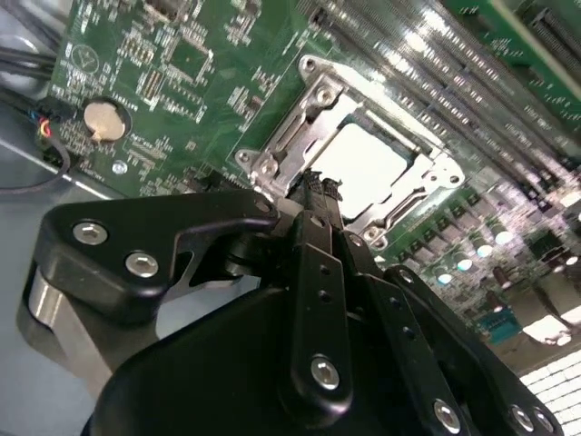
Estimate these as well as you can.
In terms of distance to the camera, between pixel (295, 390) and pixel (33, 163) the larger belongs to pixel (33, 163).
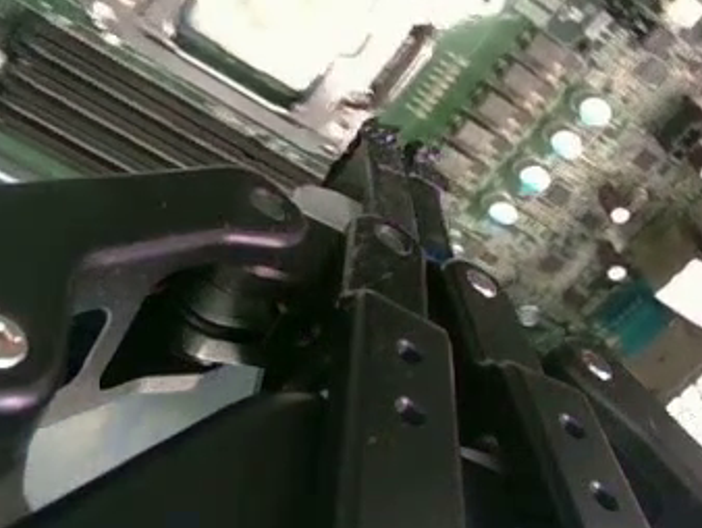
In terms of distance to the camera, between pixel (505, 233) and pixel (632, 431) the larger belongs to pixel (505, 233).
